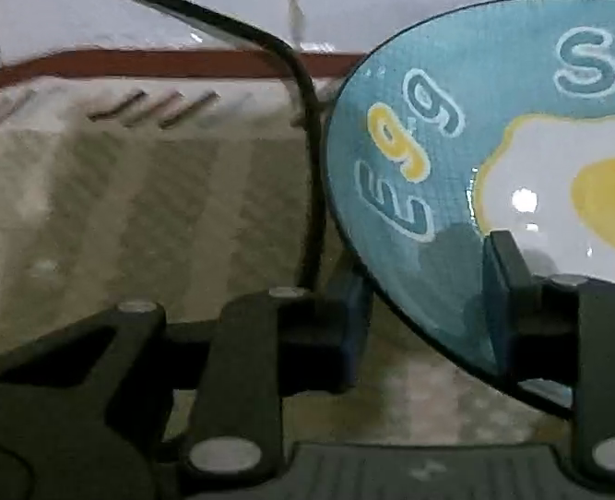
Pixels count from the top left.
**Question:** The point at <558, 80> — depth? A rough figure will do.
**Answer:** ~22 cm

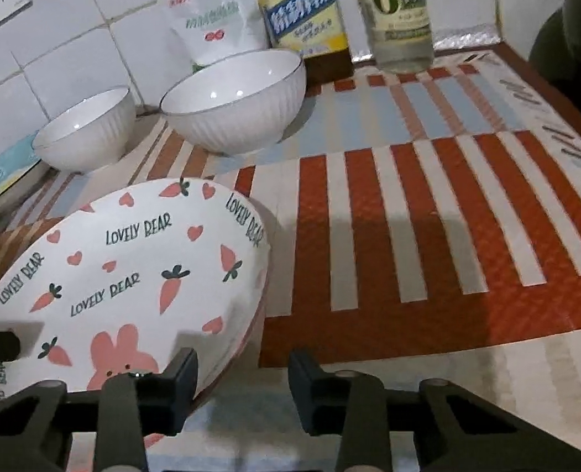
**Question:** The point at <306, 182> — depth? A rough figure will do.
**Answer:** ~28 cm

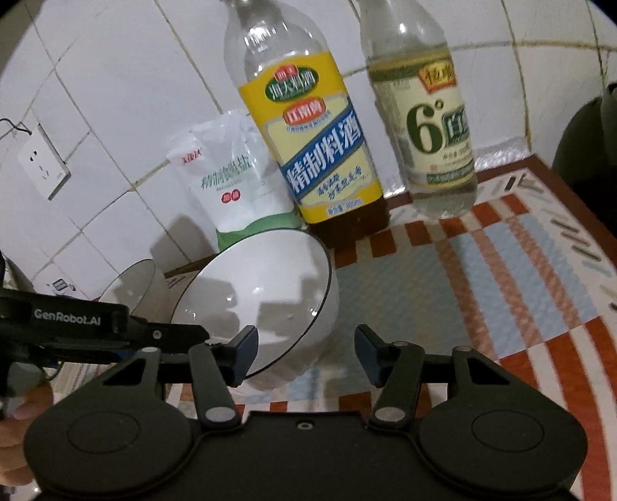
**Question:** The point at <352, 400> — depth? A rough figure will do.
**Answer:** ~15 cm

